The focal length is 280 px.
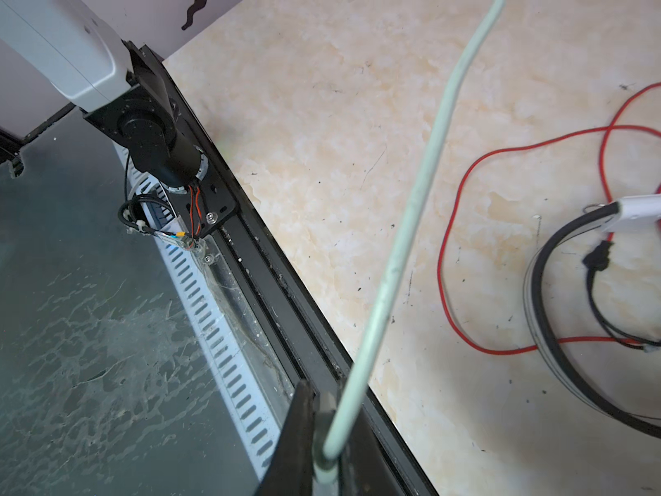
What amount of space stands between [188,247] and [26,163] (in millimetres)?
399

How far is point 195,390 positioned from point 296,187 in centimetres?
24.6

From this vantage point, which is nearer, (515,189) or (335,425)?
(335,425)

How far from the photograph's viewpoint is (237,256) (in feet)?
1.153

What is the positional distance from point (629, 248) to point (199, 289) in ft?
1.472

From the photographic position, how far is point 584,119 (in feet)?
1.014

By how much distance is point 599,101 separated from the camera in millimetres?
312

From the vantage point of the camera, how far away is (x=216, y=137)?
406 millimetres

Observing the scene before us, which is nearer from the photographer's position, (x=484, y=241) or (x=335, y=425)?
(x=335, y=425)

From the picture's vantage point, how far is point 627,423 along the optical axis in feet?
0.740

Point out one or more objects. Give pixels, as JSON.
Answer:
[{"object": "pale green cable", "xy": [411, 215]}]

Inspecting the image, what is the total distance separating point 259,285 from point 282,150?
0.174 meters

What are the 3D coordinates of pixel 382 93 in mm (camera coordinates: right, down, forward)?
(69, -197, 371)

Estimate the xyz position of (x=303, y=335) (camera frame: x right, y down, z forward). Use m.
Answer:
(-0.030, 0.086, 0.302)

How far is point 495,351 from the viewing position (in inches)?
10.51

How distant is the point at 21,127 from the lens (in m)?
0.484

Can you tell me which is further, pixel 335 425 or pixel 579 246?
pixel 579 246

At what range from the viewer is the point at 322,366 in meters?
0.291
